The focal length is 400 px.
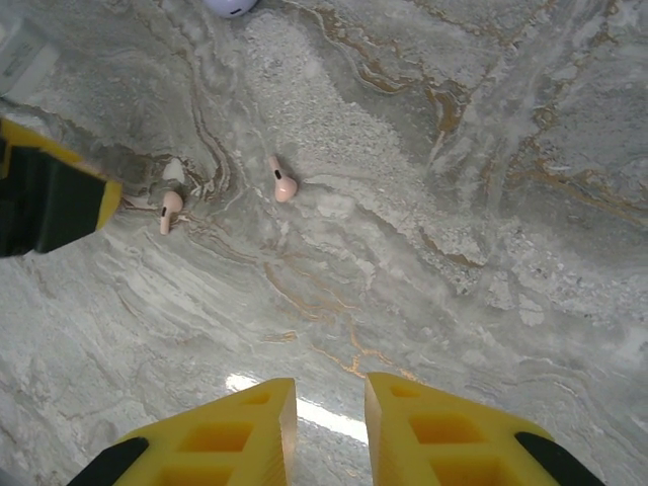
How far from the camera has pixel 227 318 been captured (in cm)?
27.4

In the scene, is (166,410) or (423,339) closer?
(423,339)

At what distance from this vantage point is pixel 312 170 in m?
0.256

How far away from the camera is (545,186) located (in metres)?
0.206

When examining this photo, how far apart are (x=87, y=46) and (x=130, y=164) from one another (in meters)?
0.122

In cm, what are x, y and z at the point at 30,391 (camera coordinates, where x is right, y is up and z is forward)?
(-26.1, -13.1, 34.7)

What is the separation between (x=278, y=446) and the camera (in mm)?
71

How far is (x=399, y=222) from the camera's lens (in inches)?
9.18

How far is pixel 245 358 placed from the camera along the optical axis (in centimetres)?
26.8

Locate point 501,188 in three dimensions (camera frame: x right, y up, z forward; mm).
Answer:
(96, 30, 214)

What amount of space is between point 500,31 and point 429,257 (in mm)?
131

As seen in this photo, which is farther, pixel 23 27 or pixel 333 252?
pixel 23 27

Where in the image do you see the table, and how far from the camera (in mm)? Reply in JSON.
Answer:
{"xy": [486, 254], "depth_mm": 215}

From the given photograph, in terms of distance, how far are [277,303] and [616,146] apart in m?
0.207

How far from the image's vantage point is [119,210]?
317mm

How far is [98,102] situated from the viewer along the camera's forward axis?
0.332m

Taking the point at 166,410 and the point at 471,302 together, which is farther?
the point at 166,410

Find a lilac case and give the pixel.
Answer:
(231,5)

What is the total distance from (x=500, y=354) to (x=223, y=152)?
220 mm
